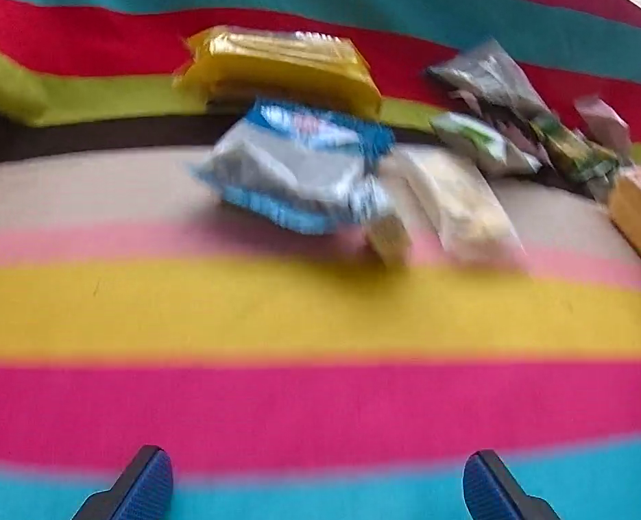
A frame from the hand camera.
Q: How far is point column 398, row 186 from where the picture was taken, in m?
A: approx. 0.222 m
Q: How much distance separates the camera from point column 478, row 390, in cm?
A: approx. 14.4 cm
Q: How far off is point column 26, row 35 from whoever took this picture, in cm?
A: approx. 21.9 cm
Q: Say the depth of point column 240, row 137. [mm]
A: approx. 190 mm
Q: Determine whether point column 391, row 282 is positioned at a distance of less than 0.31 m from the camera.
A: yes
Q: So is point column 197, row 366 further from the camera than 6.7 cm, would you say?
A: yes
